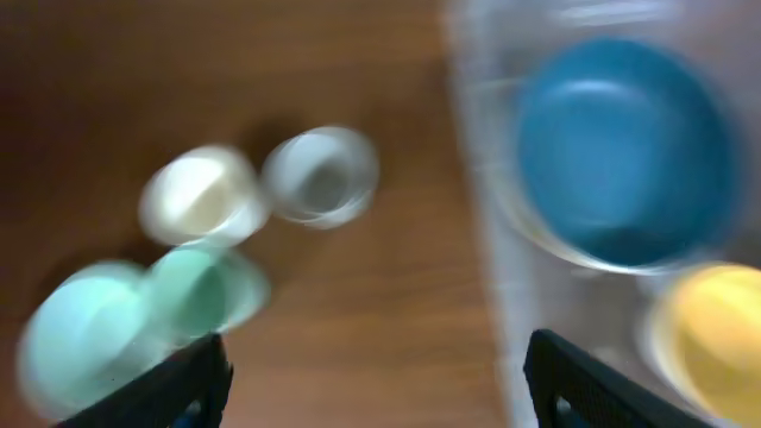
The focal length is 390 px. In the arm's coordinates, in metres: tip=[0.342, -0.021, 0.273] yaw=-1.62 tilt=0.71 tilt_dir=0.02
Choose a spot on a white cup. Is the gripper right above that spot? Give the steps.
White cup: at (205, 203)
Spot straight below the gripper: (397, 324)
Gap right in the image ≈ -0.190 m
Gap up in the image ≈ 0.115 m
Image right, in the arm's axes = (cos(yaw), sin(yaw)) = (cos(-1.62), sin(-1.62)) = (-0.049, -0.999)
Image up, in the arm's axes = (-sin(yaw), cos(yaw)) = (0.999, -0.049)
Move = gap right × image right + gap up × image up = -0.190 × (-0.049, -0.999) + 0.115 × (0.999, -0.049) = (0.124, 0.184) m
New position = tip + move = (0.342, -0.021) + (0.124, 0.184) = (0.466, 0.163) m
Distance to move = √(0.124² + 0.184²) = 0.222 m
Lined up (within 0.02 m)? 0.222 ≥ 0.02, so no
